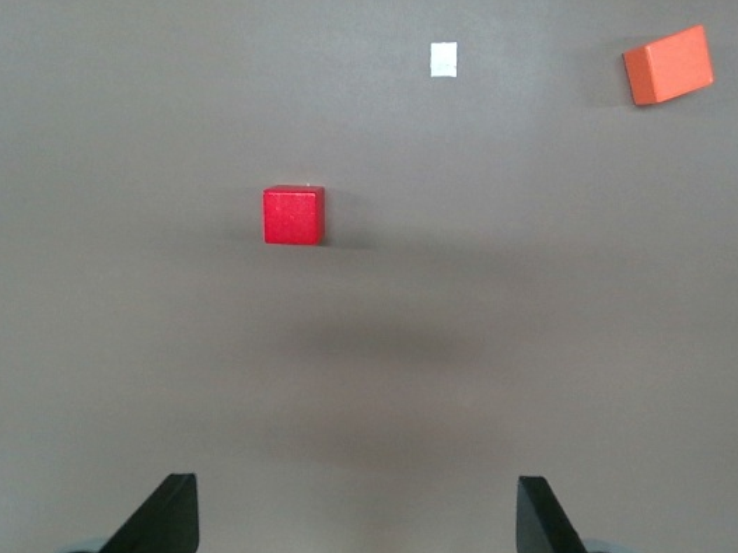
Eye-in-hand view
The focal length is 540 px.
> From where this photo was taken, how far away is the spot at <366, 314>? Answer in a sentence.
From the viewpoint of this photo, the spot at <366, 314> is 0.567 m away.
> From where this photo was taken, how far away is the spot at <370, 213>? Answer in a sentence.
From the viewpoint of this photo, the spot at <370, 213> is 0.539 m away.
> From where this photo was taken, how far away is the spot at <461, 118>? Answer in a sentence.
From the viewpoint of this photo, the spot at <461, 118> is 0.508 m away.
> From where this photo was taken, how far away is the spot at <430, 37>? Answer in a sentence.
From the viewpoint of this photo, the spot at <430, 37> is 0.490 m away.
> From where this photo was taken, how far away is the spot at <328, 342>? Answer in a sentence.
From the viewpoint of this photo, the spot at <328, 342> is 0.578 m away.
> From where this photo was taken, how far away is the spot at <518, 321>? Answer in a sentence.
From the viewpoint of this photo, the spot at <518, 321> is 0.559 m away.
